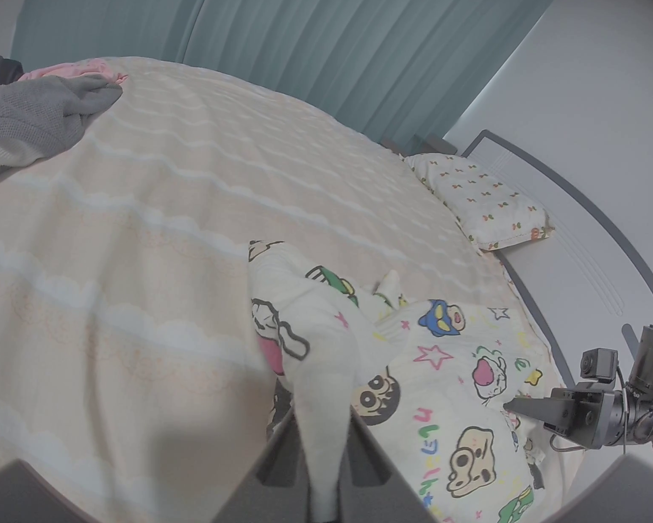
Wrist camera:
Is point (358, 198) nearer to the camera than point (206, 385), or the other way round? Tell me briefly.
Point (206, 385), I think.
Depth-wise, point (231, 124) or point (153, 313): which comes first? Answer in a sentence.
Point (153, 313) is closest.
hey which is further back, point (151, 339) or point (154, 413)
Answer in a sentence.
Point (151, 339) is further.
